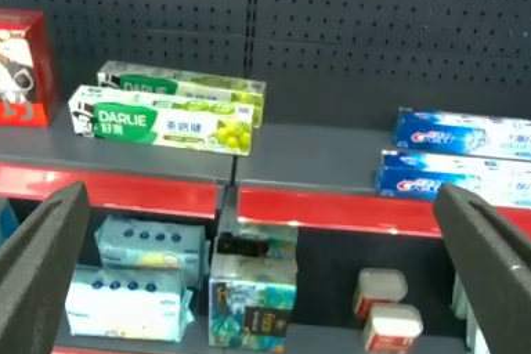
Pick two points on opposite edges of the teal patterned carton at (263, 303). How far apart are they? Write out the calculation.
Actual span ≈ 13.1 cm
Opposite edges: (209, 298), (293, 307)
Span in the image = √((293 − 209)² + (307 − 298)²) = 84 px
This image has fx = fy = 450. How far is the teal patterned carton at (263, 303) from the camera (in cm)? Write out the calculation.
Depth = focal length × actual span / span in the image = 450 × 13.1 / 84 = 70.2 cm
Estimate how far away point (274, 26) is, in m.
0.674
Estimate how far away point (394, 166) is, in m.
0.492
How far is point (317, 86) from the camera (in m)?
0.694
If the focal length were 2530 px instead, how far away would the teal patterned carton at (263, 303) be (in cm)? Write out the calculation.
Depth = focal length × actual span / span in the image = 2530 × 13.1 / 84 = 394.6 cm
